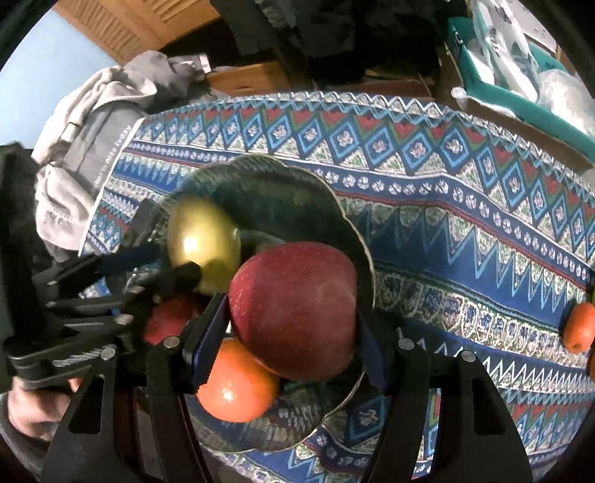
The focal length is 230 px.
How much extra distance from the camera does the plate at (357, 238) have compared with the big red apple at (294, 308)? Give it in millimetres.
Answer: About 32 millimetres.
ok so the point at (369, 84) and the point at (284, 355), which one is further away from the camera in this shot
Answer: The point at (369, 84).
For this image, determine the depth of the point at (253, 269). Give it in millimetres.
Answer: About 104 millimetres.
does the point at (399, 143) sit further than 73 millimetres away from the lens
Return a boolean.
Answer: True
Say the depth of the point at (174, 73). Give it in millimetres.
Answer: About 498 millimetres.
